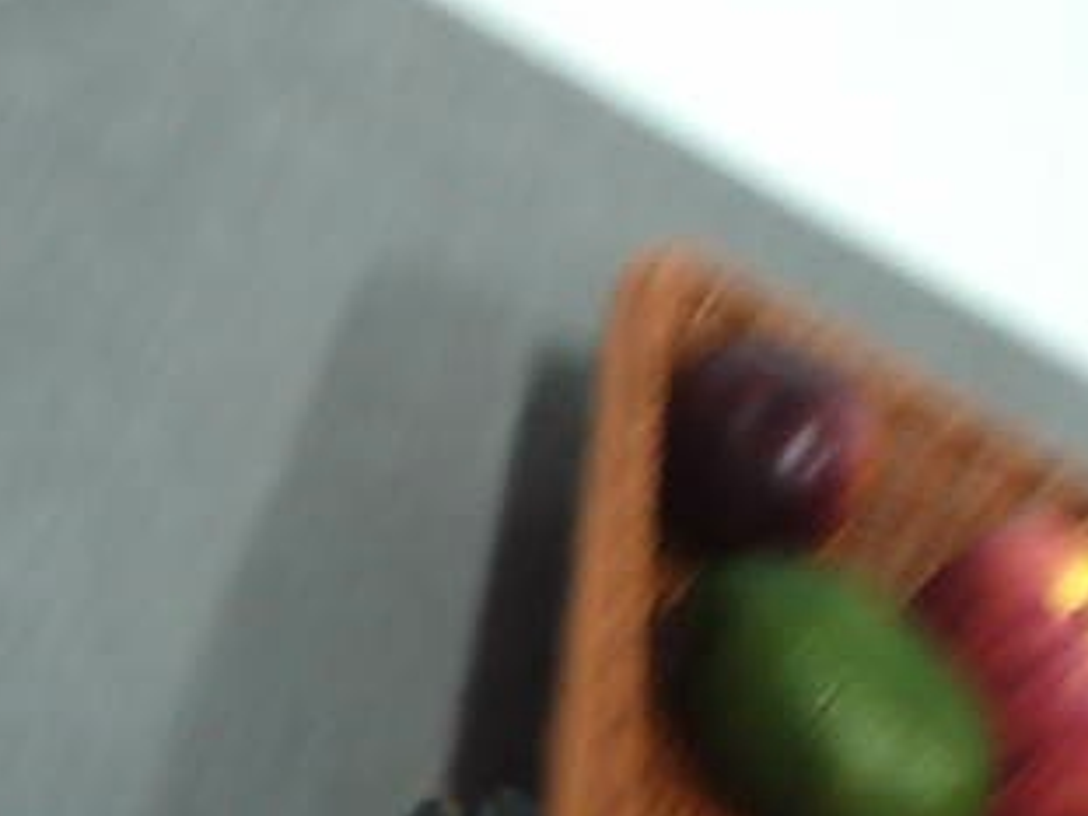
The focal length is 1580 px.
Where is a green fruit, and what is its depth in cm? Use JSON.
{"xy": [834, 719], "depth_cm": 34.1}
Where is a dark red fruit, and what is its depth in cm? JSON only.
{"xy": [771, 439], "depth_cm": 41.3}
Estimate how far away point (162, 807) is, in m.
0.30
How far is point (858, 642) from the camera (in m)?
0.35
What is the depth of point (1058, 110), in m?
0.73
